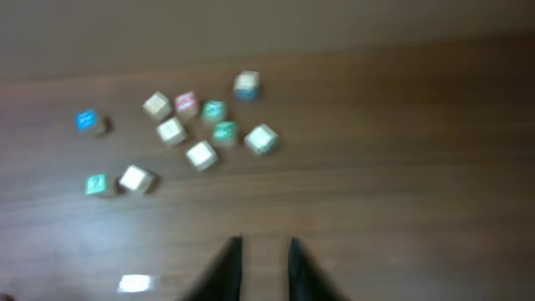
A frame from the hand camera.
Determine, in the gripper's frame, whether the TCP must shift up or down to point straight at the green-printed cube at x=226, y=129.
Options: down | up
down
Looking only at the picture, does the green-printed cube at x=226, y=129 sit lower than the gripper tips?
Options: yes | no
no
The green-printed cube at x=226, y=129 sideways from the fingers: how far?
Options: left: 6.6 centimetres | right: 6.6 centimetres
left: 6.6 centimetres
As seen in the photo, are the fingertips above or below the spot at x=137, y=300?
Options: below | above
above
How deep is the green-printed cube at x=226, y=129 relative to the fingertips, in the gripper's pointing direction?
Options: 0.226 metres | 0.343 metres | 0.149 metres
0.343 metres
